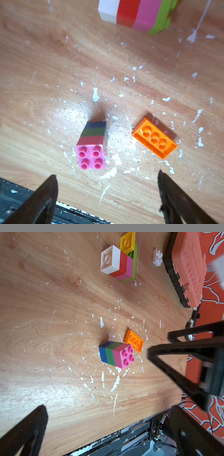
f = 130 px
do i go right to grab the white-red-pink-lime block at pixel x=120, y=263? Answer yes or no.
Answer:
Yes
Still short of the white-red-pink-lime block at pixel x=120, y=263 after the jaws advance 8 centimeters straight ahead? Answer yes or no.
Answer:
Yes
